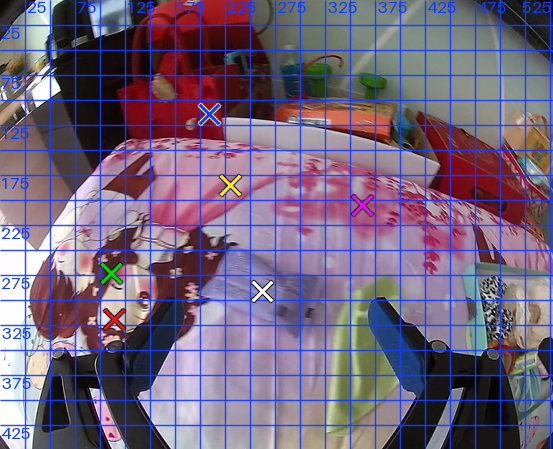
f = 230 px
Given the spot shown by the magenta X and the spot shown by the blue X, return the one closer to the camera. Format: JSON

{"estimate": "spot shown by the magenta X"}

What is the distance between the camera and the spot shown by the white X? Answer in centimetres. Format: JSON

{"estimate_cm": 19.1}

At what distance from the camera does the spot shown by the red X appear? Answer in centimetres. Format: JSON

{"estimate_cm": 18.0}

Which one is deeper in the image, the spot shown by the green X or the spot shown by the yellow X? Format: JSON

{"estimate": "spot shown by the yellow X"}

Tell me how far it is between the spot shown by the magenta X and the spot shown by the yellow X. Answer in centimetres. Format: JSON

{"estimate_cm": 18.4}

